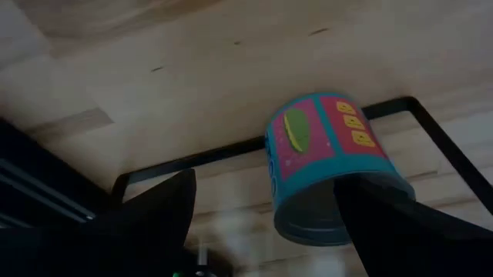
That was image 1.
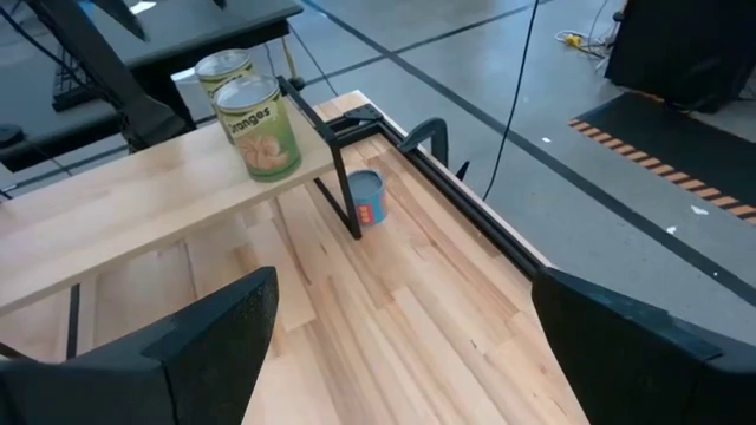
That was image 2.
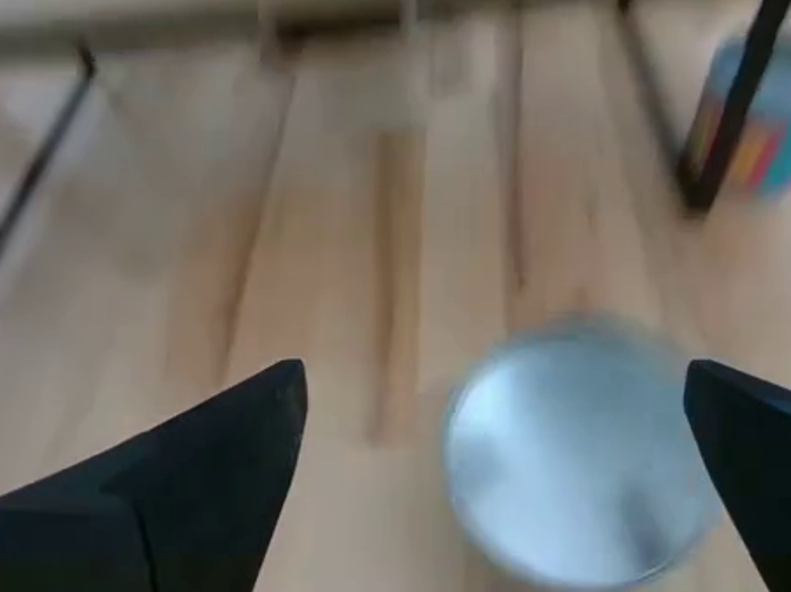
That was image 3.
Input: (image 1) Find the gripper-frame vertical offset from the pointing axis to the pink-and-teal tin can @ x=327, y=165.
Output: Shift 11 millimetres up to line up.
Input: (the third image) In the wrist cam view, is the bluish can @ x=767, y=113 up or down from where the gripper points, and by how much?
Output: Moving 38 millimetres up aligns it.
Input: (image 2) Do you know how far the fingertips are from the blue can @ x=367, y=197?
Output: Something like 435 millimetres.
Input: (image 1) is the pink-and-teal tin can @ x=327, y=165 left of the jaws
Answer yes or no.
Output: No
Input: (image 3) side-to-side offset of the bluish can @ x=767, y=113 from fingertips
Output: 133 millimetres right or so.
